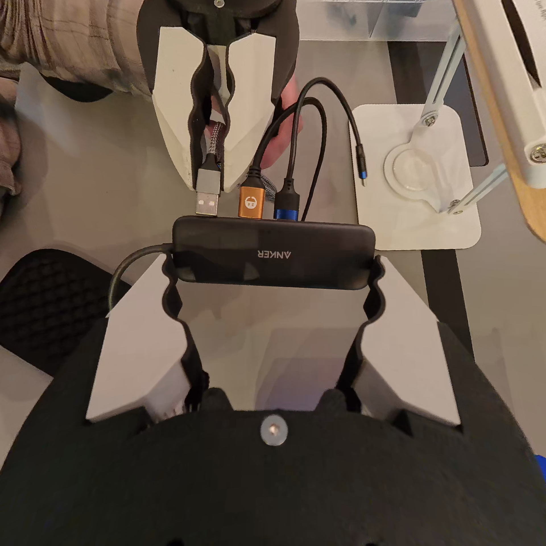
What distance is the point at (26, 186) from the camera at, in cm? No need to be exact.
About 32 cm
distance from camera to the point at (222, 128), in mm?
About 152 mm
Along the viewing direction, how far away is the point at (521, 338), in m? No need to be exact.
About 0.29 m
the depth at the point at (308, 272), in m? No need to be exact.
About 0.14 m
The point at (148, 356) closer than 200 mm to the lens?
Yes
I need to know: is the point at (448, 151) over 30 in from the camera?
No
